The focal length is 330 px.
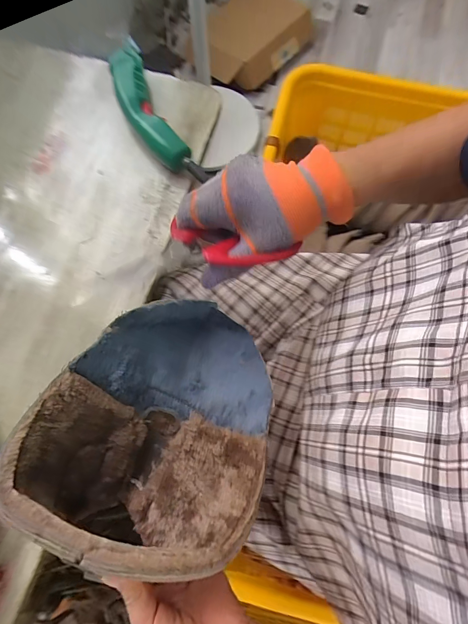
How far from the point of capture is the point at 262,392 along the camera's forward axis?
0.922 ft

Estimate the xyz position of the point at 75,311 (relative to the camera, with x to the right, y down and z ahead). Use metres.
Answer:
(-0.196, 0.000, 0.410)

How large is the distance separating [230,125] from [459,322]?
115.3 cm

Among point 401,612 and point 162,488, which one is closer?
point 401,612

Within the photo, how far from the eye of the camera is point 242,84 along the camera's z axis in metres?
1.23

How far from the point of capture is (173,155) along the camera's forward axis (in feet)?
1.46

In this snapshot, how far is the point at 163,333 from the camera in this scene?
0.971 ft

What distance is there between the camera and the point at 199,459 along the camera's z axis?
0.26m

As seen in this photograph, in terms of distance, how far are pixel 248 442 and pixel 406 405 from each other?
117 mm

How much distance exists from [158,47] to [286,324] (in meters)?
1.38

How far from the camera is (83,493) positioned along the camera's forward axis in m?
0.28

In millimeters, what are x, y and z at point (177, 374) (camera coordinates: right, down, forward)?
(-51, 56, 297)

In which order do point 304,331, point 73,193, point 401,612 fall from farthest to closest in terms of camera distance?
1. point 73,193
2. point 304,331
3. point 401,612

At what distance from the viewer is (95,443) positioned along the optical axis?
272 millimetres

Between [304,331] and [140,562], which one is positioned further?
[304,331]

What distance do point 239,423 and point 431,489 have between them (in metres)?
0.15

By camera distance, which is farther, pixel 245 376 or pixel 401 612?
pixel 245 376

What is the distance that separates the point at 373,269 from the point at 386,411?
12.6 cm

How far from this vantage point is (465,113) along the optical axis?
304 millimetres

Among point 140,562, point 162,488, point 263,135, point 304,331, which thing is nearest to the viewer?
point 140,562

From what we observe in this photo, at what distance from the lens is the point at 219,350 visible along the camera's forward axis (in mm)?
317

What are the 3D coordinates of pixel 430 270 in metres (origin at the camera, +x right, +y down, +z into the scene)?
(0.136, -0.029, 0.228)

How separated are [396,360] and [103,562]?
0.21 m
